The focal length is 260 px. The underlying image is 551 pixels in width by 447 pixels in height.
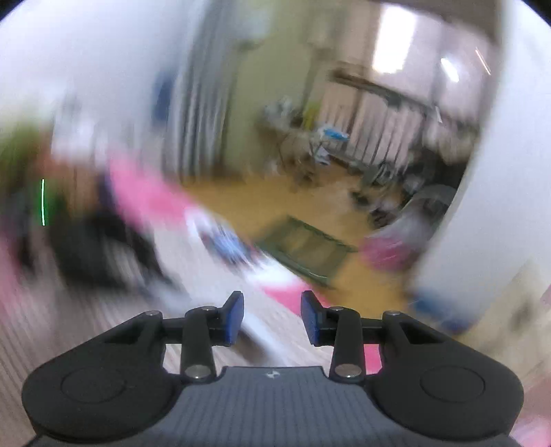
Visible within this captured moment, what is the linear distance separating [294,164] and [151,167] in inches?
49.88

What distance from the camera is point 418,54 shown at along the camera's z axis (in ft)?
5.92

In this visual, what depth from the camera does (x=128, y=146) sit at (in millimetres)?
1358

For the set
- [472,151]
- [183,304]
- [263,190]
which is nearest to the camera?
[183,304]

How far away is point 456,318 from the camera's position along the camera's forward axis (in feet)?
3.15

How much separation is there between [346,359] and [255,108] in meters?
1.86

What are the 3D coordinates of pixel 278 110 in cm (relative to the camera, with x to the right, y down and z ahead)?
(0.9, -88.7, 166.4)

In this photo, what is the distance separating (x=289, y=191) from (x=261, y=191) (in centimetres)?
21.0

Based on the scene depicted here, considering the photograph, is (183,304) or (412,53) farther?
(412,53)

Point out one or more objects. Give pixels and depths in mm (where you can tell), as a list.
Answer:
- yellow floor (261, 206): 1515 mm
- white wall (500, 206)

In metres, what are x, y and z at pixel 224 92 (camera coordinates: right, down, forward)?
(-0.314, -0.855, 1.340)

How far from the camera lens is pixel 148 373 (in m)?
0.05

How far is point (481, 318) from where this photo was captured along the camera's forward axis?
88.9 cm

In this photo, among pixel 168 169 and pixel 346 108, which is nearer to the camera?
pixel 168 169

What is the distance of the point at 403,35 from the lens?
1797 mm

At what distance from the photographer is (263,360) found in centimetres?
24.1

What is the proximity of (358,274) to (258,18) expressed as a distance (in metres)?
1.66

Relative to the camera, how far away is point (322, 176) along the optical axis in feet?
7.22
